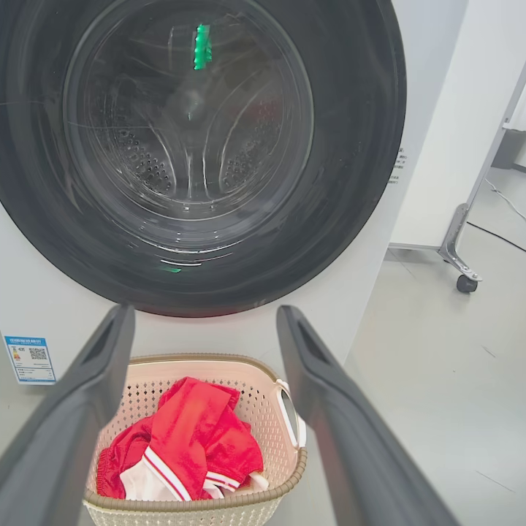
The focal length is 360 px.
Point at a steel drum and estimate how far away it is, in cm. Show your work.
Pixel: (187, 139)
Edges: (64, 126), (312, 130)
Size in pixels = √((312 - 64)² + (130 - 126)²) = 248 px
True size ≈ 30.4 cm
Distance = focal length × true size / size in pixels = 360 × 30.4 / 248 = 44.1 cm
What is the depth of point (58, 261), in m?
0.50
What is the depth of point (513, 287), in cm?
118.9
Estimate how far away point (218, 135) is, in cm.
47.5
